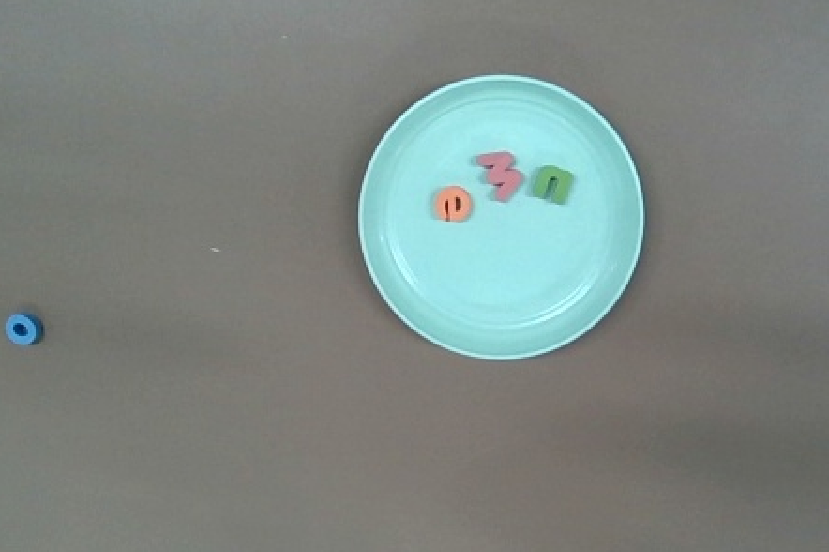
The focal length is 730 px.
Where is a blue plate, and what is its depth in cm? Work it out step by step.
Pixel: (505, 284)
Edges: (359, 216), (642, 216)
Size in pixels = 642 - 359 = 283 px
Physical size: about 19.6 cm
Distance = focal length * physical size / size in pixels = 730 * 19.6 / 283 = 50.6 cm
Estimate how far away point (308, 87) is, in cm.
51.0
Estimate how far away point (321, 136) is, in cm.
52.0
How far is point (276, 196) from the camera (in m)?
0.534
